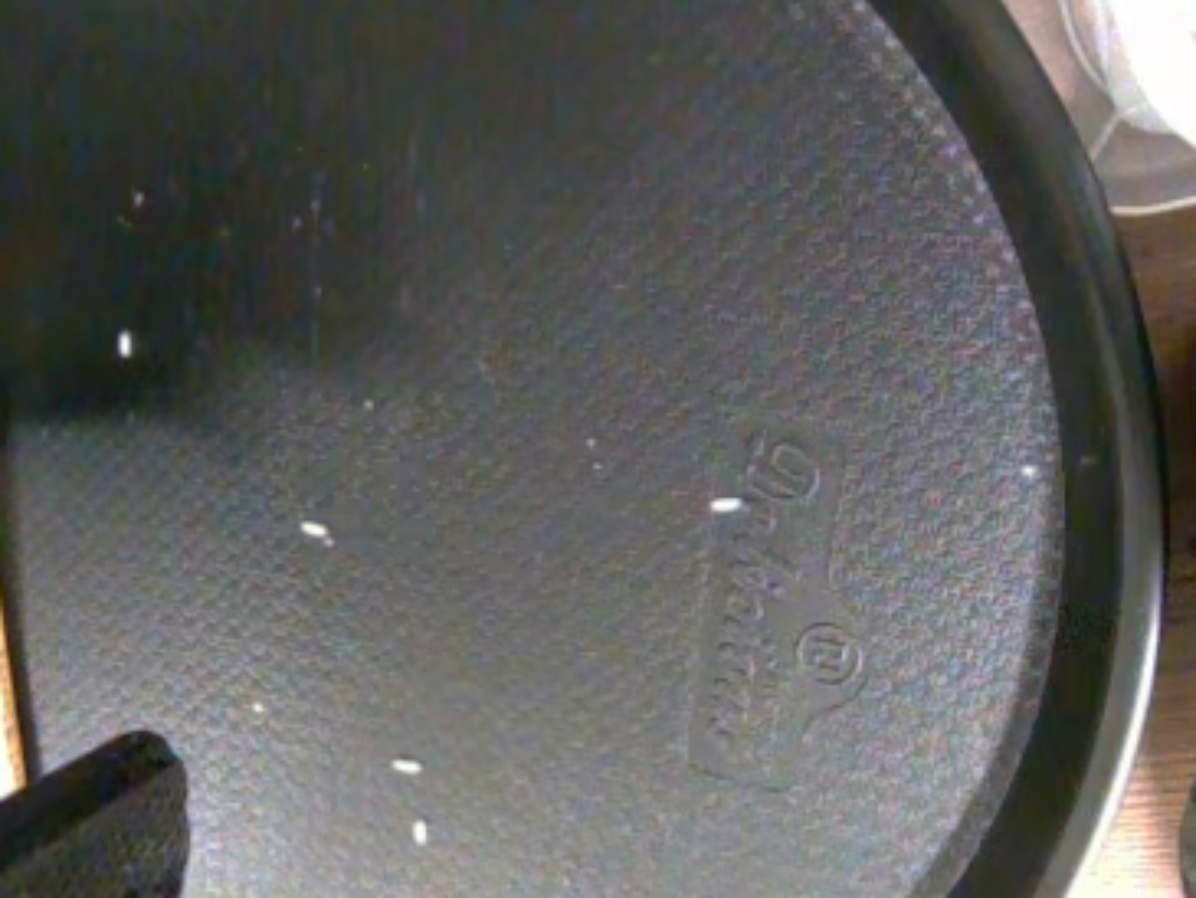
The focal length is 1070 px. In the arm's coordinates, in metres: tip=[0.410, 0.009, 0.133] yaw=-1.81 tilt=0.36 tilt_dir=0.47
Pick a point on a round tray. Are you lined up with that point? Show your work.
Round tray: pixel (552, 326)
Going straight down, the gripper lands at: (836, 475)
Offset right in the image ≈ -0.064 m
Offset up in the image ≈ 0.030 m
Image right, in the arm's axes = (cos(yaw), sin(yaw)) = (cos(-1.81), sin(-1.81)) = (-0.237, -0.972)
Image up, in the arm's axes = (-sin(yaw), cos(yaw)) = (0.972, -0.237)
Move = offset right * image right + offset up * image up = -0.064 * (-0.237, -0.972) + 0.030 * (0.972, -0.237) = (0.044, 0.055) m
Goal = tip + move = (0.410, 0.009) + (0.044, 0.055) = (0.454, 0.064) m
Length of the move = sqrt(0.044^2 + 0.055^2) = 0.070 m
Lined up (within 0.02 m)? 0.070 >= 0.02, so no
